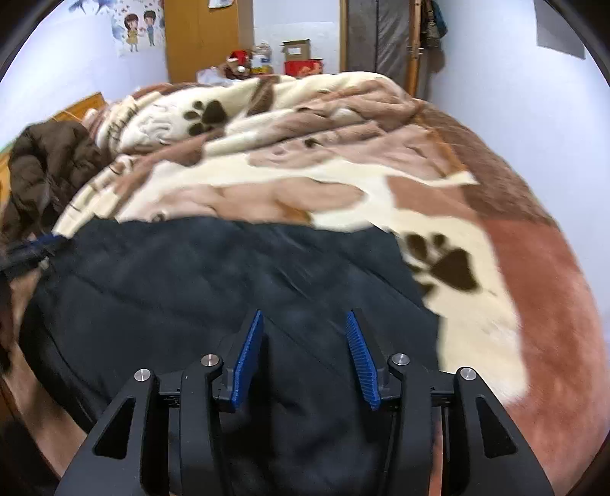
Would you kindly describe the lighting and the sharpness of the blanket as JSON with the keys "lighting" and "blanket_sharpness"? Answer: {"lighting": "bright", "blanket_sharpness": "somewhat blurry"}
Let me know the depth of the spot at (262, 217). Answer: The depth is 341 mm.
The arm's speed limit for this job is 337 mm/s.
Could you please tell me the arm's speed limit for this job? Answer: The arm's speed limit for this job is 337 mm/s.
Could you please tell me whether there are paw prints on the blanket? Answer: Yes, there are paw prints.
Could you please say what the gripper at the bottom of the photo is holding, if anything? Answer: The gripper's jaws are open and do not appear to be holding anything.
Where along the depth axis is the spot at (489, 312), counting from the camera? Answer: Somewhere near 202 mm.
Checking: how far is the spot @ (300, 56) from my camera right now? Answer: Depth: 1805 mm.
